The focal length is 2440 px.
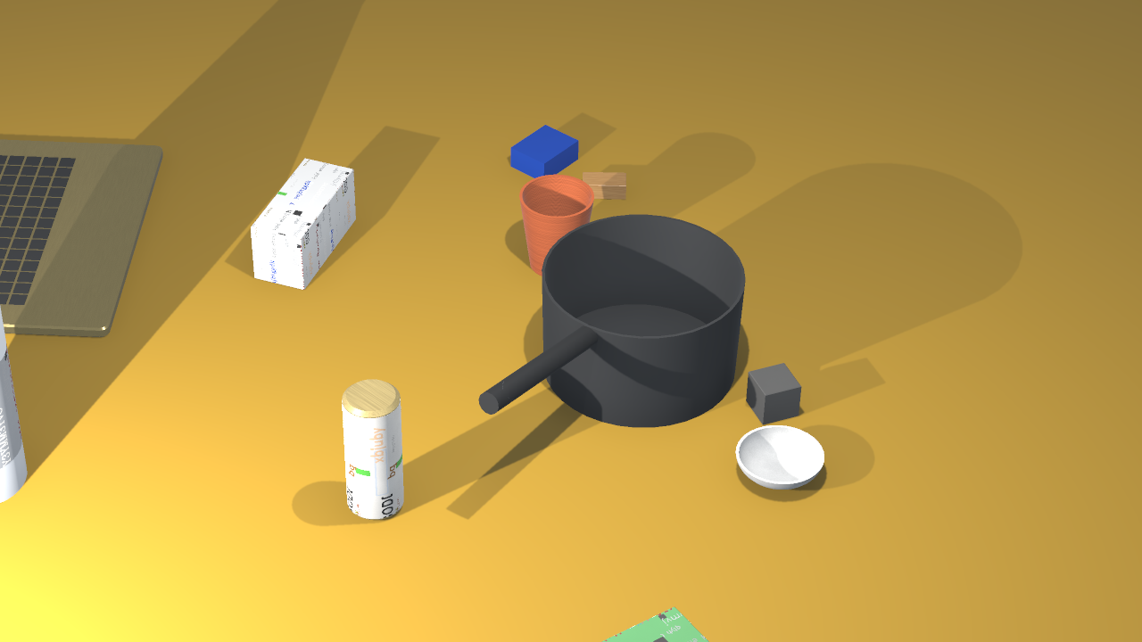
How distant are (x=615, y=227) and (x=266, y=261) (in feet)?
1.22

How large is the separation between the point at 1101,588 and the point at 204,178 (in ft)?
3.57

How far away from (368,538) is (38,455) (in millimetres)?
341

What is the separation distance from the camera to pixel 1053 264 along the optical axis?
260.4cm

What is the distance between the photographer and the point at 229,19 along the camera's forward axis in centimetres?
296.1

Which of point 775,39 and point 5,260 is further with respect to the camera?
point 775,39

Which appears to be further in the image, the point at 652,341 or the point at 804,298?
the point at 804,298

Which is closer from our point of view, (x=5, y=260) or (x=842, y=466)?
(x=842, y=466)

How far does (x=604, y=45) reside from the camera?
2.93 m

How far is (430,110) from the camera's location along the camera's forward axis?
2814 millimetres

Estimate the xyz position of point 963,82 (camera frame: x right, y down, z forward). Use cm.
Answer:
(46.4, -28.2, 288.0)

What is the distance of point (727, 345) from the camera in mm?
2373

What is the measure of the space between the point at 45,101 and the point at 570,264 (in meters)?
0.73

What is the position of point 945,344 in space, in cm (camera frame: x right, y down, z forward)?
(38.3, 2.4, 249.4)

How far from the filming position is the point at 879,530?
2275 mm

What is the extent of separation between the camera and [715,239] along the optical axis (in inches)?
96.04

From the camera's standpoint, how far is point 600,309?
8.274 feet
